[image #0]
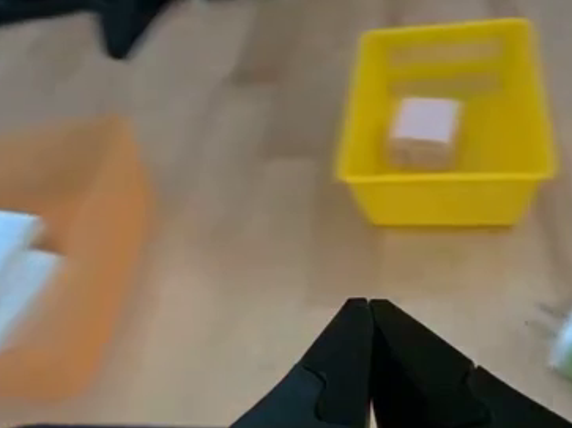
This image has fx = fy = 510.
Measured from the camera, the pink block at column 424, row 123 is 34.0 cm away.
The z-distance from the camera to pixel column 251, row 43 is 51.9 cm.
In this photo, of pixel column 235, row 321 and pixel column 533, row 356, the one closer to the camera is pixel column 533, row 356.
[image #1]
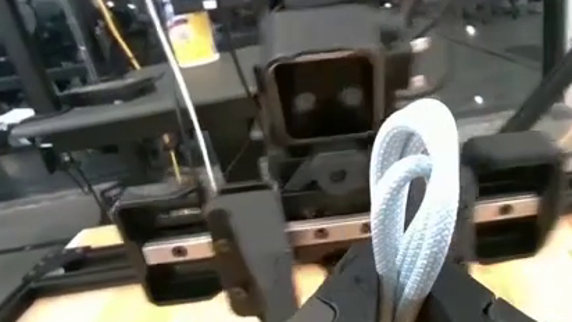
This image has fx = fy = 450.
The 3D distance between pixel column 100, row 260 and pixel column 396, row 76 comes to 54.4 cm.
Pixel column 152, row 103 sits 87.5 cm from the camera.
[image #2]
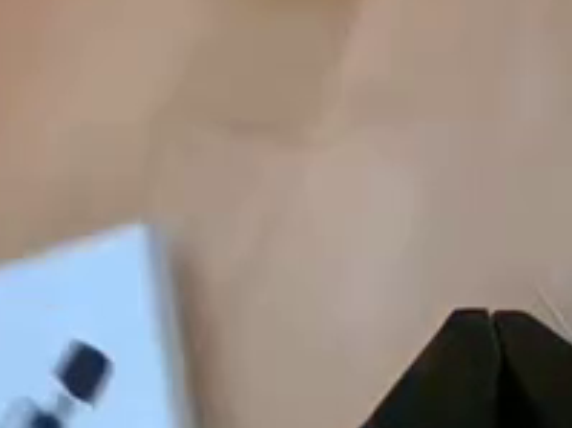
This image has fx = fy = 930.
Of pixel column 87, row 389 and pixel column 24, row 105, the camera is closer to pixel column 87, row 389.
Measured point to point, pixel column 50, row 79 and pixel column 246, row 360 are 10.7 cm apart.
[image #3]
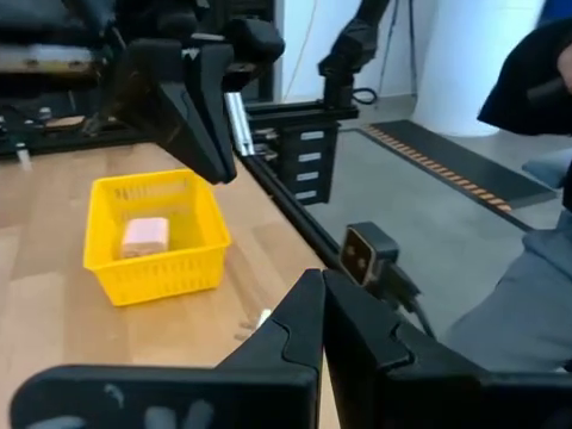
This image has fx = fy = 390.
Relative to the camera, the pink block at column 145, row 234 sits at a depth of 36.7 cm.
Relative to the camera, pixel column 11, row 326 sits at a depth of 29.8 cm.
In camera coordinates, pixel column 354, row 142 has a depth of 308.5 cm.
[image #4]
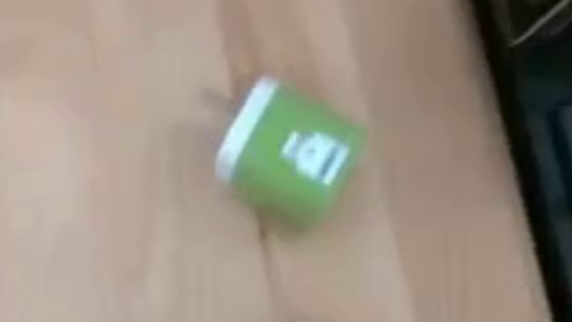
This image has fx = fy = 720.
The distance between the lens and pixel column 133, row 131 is 25.4 cm.
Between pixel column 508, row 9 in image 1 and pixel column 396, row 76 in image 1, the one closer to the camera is pixel column 396, row 76 in image 1.
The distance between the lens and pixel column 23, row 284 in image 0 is 34.0 cm.
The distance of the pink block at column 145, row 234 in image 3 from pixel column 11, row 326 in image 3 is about 13.1 cm.
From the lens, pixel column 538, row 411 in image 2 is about 7.7 cm away.
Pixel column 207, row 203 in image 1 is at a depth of 18.3 cm.
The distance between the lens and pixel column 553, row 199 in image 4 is 26.3 cm.
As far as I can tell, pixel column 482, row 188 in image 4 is 26.6 cm from the camera.
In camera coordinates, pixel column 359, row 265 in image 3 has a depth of 34.0 cm.
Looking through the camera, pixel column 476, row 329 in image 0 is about 26.7 cm away.
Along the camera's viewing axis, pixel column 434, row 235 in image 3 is 199.5 cm out.
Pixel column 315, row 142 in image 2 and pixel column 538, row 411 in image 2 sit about 19.5 cm from each other.
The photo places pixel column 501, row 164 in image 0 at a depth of 33.6 cm.
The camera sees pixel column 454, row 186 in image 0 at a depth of 27.2 cm.
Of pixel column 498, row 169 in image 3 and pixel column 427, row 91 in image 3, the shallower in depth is pixel column 498, row 169 in image 3.
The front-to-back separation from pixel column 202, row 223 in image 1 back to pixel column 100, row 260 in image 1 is 42.2 cm.
